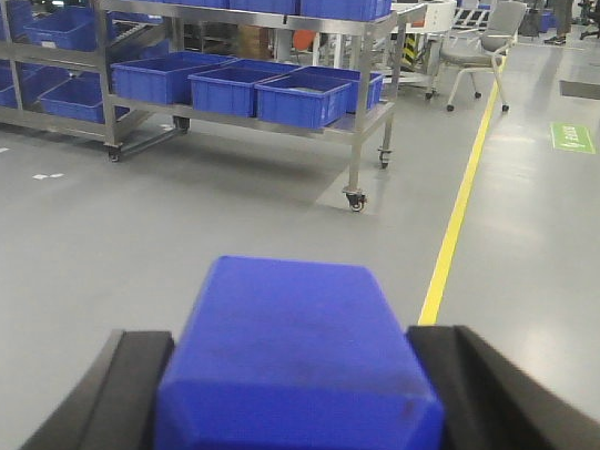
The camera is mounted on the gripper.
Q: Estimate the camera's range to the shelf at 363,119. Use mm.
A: 2445
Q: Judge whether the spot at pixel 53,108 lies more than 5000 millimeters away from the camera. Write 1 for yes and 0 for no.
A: 0
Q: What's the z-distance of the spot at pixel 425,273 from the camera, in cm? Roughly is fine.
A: 216
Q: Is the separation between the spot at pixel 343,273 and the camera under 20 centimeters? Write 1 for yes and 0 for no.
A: 1
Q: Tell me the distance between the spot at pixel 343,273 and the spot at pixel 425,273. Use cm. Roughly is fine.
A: 211
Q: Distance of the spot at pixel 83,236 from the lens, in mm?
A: 2298
